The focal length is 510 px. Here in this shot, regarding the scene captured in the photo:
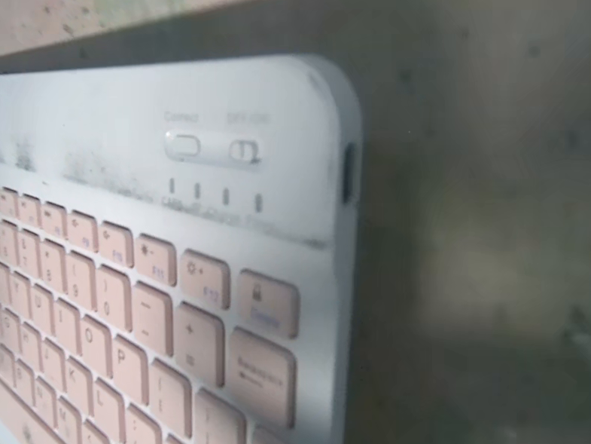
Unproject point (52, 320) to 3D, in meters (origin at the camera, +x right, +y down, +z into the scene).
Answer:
(-0.079, 0.030, 0.153)

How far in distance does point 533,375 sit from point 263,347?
1.80 inches

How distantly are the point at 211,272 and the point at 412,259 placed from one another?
0.129 feet

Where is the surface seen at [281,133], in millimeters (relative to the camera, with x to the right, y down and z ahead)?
(-3, -15, 93)

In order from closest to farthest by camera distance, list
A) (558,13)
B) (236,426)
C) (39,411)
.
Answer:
(558,13) < (236,426) < (39,411)

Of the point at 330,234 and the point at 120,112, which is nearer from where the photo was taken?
the point at 330,234

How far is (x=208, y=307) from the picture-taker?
0.109m

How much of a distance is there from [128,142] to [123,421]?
0.074m

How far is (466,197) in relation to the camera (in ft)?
0.316

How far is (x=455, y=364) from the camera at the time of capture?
0.337 ft

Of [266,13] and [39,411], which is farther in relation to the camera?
[39,411]

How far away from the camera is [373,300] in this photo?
10.9 centimetres

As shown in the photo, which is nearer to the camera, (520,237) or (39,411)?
(520,237)

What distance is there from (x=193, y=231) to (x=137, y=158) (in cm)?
2.3

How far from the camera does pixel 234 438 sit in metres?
0.110

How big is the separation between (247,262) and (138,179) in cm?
3.5

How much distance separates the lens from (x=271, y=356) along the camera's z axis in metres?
0.102

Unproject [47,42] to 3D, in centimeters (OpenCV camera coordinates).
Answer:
(-8.0, -5.4, 15.0)

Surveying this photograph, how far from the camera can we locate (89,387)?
14.6 centimetres

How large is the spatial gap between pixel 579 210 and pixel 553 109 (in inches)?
0.58

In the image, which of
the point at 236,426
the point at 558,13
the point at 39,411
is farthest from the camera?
the point at 39,411

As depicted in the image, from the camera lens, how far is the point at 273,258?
9.8 cm

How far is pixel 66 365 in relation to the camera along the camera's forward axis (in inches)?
5.93
